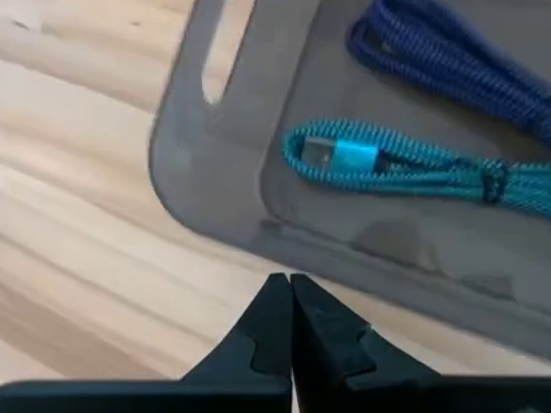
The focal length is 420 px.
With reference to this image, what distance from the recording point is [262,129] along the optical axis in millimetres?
205

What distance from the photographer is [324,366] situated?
71 millimetres

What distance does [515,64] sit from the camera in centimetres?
17.3

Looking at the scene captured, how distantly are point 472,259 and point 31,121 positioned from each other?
0.239 meters

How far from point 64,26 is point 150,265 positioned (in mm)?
148

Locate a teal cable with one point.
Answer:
(425,170)

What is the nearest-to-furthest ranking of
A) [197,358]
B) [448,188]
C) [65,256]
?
[448,188], [197,358], [65,256]

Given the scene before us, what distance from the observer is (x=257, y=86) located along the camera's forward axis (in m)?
0.208

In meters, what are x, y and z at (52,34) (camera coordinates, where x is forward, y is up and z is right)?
(0.239, 0.100, -0.129)

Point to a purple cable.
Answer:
(515, 91)

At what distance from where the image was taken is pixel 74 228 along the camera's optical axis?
22.1 centimetres

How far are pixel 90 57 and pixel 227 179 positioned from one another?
0.357 ft

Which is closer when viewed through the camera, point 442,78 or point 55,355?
point 442,78

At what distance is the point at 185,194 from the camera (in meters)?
0.209

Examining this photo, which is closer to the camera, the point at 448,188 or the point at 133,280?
the point at 448,188

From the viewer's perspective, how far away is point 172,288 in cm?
20.5

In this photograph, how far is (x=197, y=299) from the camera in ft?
0.663

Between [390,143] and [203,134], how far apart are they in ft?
0.293

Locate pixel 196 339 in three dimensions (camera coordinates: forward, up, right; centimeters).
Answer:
(20.0, -6.4, -3.8)
